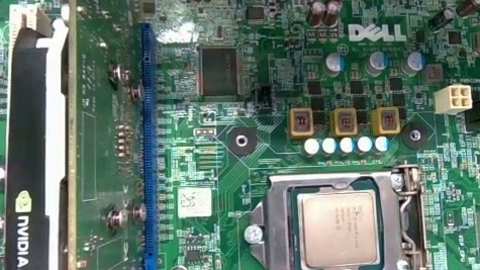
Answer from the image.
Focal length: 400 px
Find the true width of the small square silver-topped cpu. 3.1 cm
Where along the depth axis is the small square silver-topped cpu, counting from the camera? 16.0 cm
